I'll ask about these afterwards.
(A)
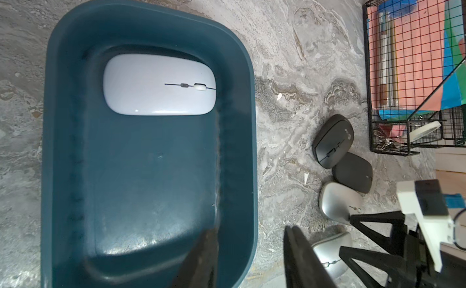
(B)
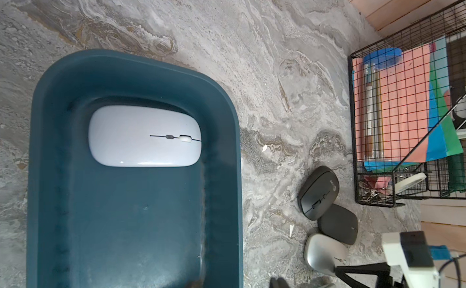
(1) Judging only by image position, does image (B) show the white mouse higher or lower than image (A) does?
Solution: lower
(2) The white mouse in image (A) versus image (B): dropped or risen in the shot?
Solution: risen
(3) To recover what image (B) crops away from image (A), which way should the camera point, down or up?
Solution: down
